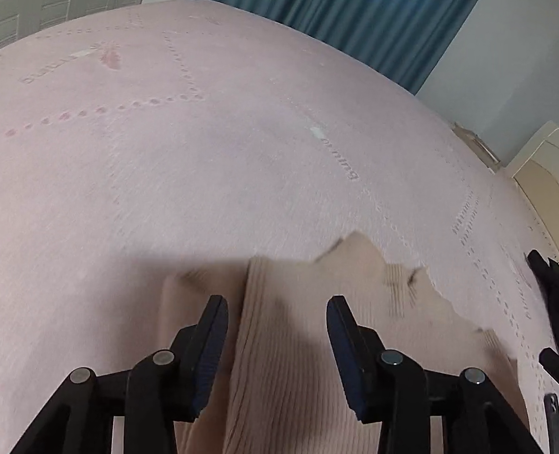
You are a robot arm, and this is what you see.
- Guess how far the spot at pixel (356, 46) is from the lens.
a: 1.016 m
b: 2.833 m
c: 4.730 m
d: 1.696 m
- d
- So how far away from us is the spot at pixel (383, 28) in this picture?
a: 0.830 m
b: 1.566 m
c: 0.233 m
d: 0.440 m
- b
- How far does the spot at pixel (415, 399) sit from the spot at pixel (509, 216)?
a: 2.031 m
b: 1.093 m
- b
- camera to the spot at pixel (212, 451) longer than camera to the spot at pixel (264, 143)?
a: No
b: Yes
- a
- The spot at pixel (262, 229) is how far from the camera?
a: 0.157 m
b: 0.264 m
c: 0.094 m
d: 0.056 m
- b
